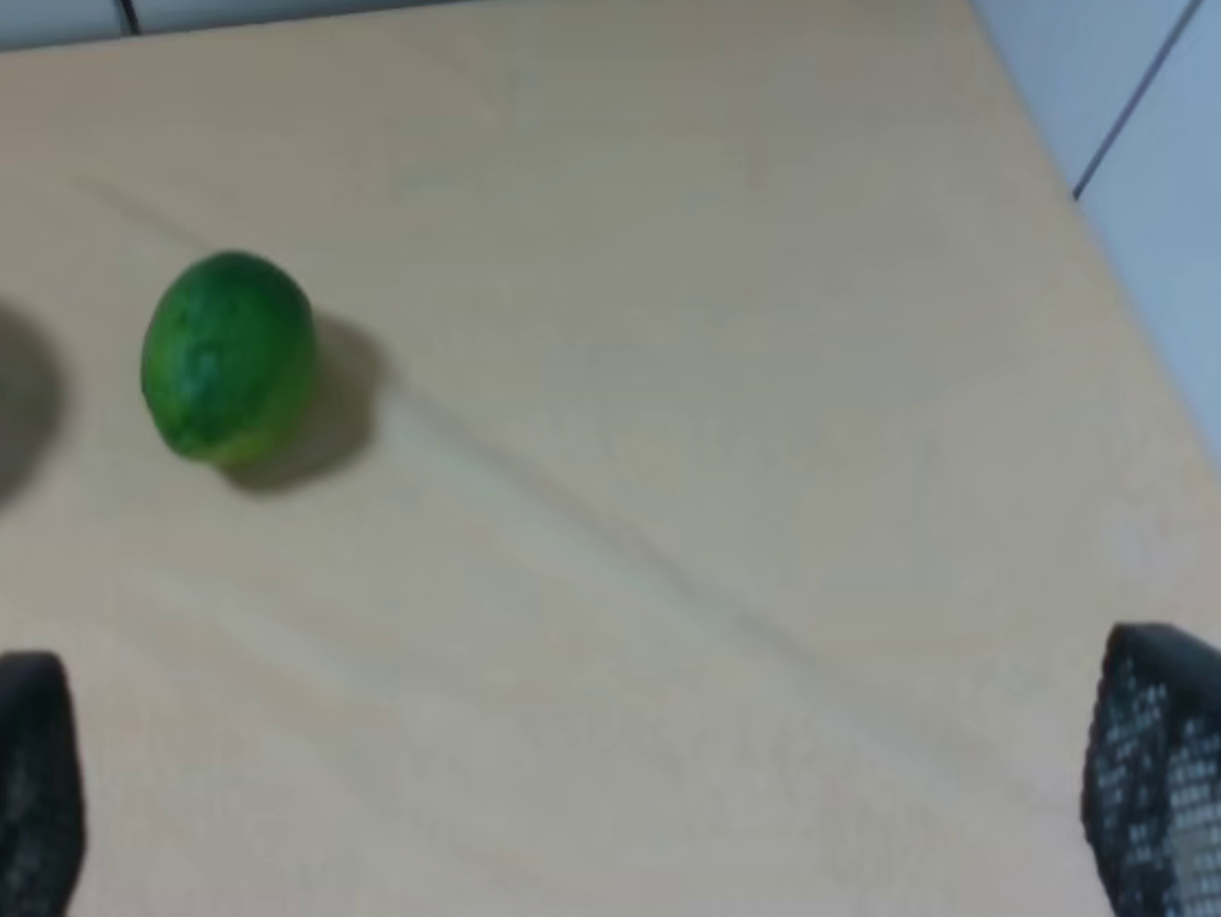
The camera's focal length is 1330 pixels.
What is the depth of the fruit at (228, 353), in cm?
49.3
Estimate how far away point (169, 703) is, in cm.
47.7
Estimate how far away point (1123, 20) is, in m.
0.56
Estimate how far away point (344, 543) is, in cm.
50.9
